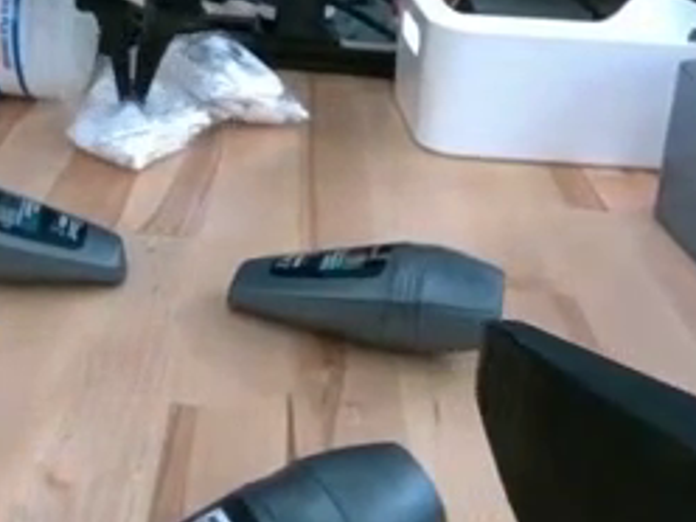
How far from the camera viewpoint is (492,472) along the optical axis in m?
0.34

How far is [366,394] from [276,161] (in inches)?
8.67

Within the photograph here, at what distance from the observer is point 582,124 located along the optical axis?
22.71 inches

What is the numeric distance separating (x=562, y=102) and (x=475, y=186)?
74 mm

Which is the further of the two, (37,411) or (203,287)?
(203,287)

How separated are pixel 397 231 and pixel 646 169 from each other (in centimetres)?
19.6

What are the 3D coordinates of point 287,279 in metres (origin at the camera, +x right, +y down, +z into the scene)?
(-0.026, 0.007, 0.382)

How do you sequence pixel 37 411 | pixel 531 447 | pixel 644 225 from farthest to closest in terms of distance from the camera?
pixel 644 225 > pixel 37 411 > pixel 531 447

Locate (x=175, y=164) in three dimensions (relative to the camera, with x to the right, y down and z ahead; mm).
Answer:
(-101, -57, 524)

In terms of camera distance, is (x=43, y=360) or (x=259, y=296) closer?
(x=43, y=360)

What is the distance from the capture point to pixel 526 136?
1.893 ft

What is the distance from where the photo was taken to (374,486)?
0.848 feet

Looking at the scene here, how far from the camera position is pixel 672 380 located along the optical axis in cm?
40.4

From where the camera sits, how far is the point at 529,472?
10.3 cm

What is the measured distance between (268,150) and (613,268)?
20.4 cm

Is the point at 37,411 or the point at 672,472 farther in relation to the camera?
the point at 37,411

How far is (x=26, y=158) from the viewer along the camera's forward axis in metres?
0.51

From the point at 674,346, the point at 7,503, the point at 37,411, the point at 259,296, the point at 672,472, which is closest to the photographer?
the point at 672,472

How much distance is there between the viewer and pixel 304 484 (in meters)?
0.26

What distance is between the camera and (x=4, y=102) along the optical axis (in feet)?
1.89

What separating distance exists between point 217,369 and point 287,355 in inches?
1.22

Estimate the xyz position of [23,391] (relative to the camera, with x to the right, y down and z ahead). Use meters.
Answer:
(-0.121, 0.049, 0.329)

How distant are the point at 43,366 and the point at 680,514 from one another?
0.30 meters
